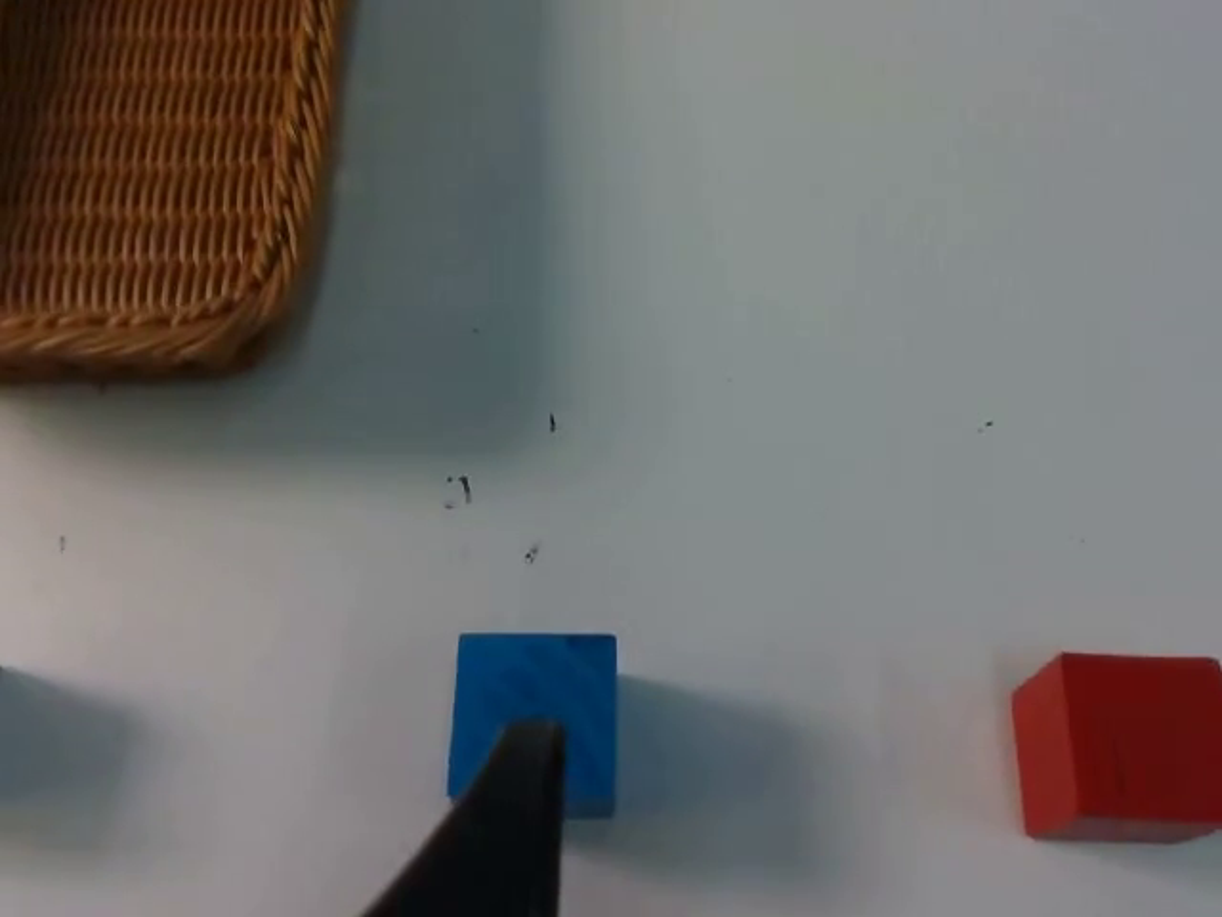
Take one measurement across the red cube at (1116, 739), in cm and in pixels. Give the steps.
Real span ≈ 5.8 cm
Opposite edges: (1116, 656), (1116, 841)
Span in the image = 841 − 656 = 185 px
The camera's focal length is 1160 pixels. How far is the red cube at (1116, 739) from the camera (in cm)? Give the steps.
Distance from the camera = focal length × real span ÷ span in the image = 1160 × 5.8 ÷ 185 = 36.4 cm
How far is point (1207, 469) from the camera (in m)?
0.435
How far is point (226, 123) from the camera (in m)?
0.500
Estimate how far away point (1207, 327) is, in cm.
46.1
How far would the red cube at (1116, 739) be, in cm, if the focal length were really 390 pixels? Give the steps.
Distance from the camera = focal length × real span ÷ span in the image = 390 × 5.8 ÷ 185 = 12.2 cm
